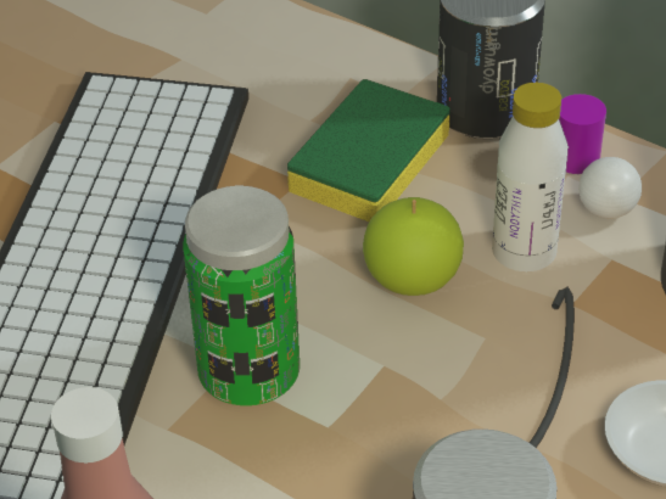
Operator: Say the depth of the cylinder @ (582, 130).
Robot: About 114.9 cm.
Operator: Camera distance of the point at (184, 107)?
Robot: About 121.5 cm.
Operator: Tell me the distance from the camera to the keyboard @ (63, 309).
Robot: About 106.7 cm.
Operator: I'd like the distance from the camera to the bottle @ (530, 180).
Robot: About 105.1 cm.
Operator: How far do you reckon the bottle @ (530, 180) is from the keyboard @ (63, 309)?
Robot: About 31.6 cm.
Operator: Relative to the point at (431, 463), how far back does the point at (312, 265) sit?
Robot: About 26.3 cm.
Operator: between the point at (462, 35) and the point at (267, 201) which is further from camera
Robot: The point at (462, 35).
Operator: Which is farther out, the point at (95, 51) or the point at (161, 310)?
Robot: The point at (95, 51).
